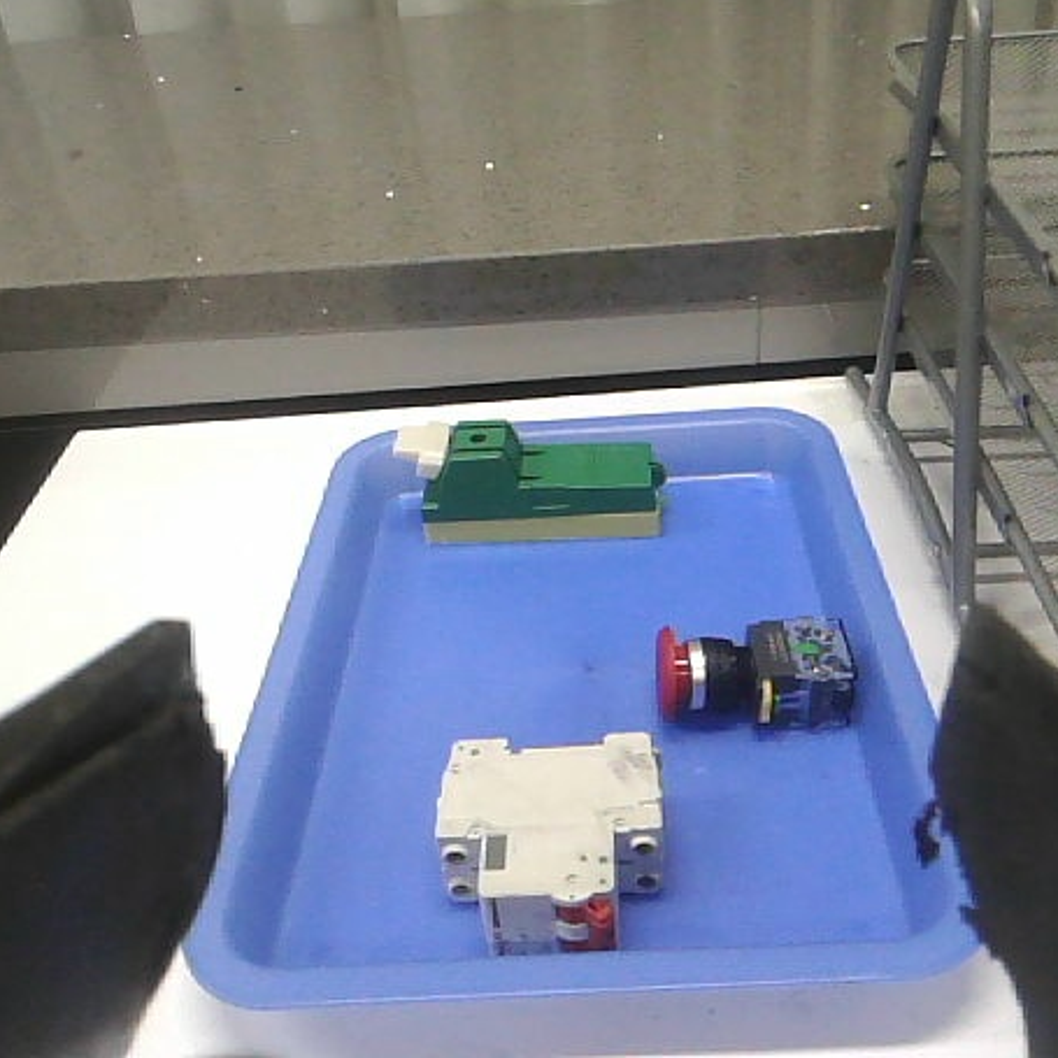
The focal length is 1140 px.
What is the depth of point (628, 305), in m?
0.67
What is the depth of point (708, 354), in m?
0.69
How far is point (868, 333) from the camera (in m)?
0.68
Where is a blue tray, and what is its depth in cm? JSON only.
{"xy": [415, 645], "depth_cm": 51.4}
